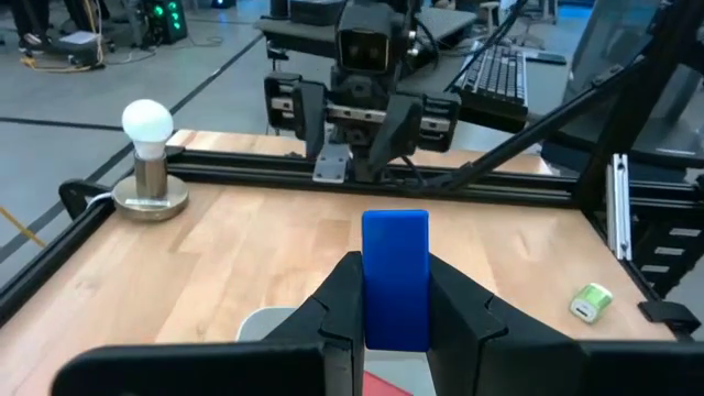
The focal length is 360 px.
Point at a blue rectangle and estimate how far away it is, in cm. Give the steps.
Position in the image: (394, 229)
Endpoints: (395, 211), (395, 350)
Span in pixels = 350 - 211 = 139 px
Physical span ≈ 3.5 cm
Distance = focal length * physical span / span in pixels = 360 * 3.5 / 139 = 9.1 cm
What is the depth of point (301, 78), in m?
0.334
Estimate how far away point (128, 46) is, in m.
3.929
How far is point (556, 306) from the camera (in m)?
0.417
